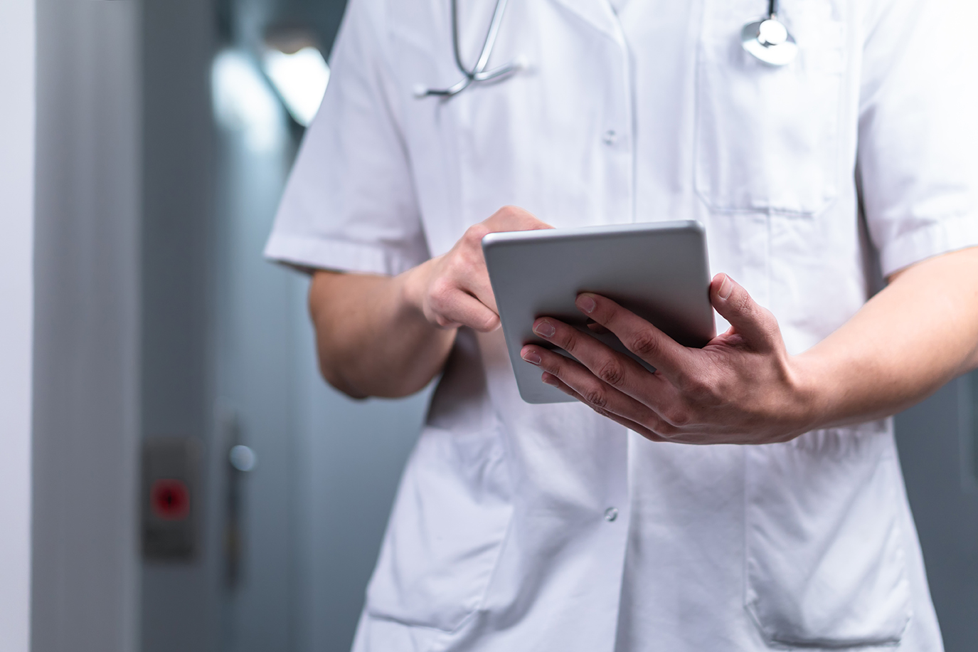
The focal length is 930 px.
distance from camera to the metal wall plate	116.2 centimetres
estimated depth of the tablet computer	56.4 centimetres
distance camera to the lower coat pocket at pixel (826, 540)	74.5 centimetres
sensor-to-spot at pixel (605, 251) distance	55.0 centimetres
